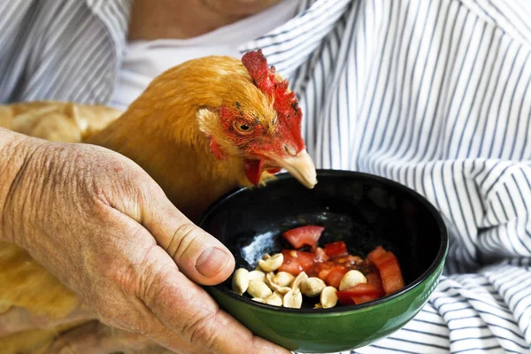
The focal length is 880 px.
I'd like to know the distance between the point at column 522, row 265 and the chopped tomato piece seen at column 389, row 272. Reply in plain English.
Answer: The real-world distance between the point at column 522, row 265 and the chopped tomato piece seen at column 389, row 272 is approximately 11.9 centimeters.
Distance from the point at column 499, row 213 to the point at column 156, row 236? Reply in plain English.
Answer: Measured point to point, the point at column 156, row 236 and the point at column 499, row 213 are 22.9 centimeters apart.
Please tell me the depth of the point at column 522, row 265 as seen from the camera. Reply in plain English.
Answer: The distance between the lens and the point at column 522, row 265 is 56.9 centimeters.
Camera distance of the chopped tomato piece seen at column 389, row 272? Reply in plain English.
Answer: From where the picture was taken, the chopped tomato piece seen at column 389, row 272 is about 49.9 centimeters away.
